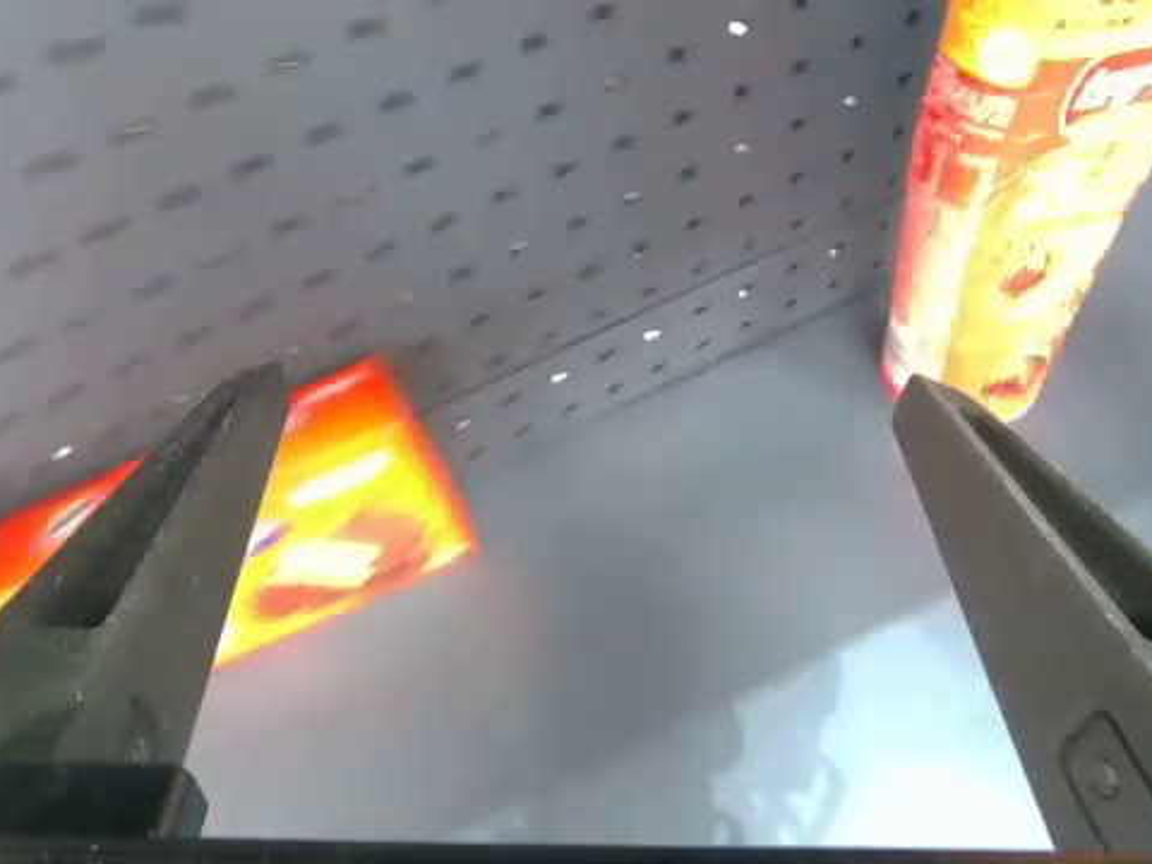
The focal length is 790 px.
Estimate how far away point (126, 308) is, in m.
0.27
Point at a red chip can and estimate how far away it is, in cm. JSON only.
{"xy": [1030, 195], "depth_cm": 26.0}
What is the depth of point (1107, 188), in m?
0.26
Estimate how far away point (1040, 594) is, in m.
0.09
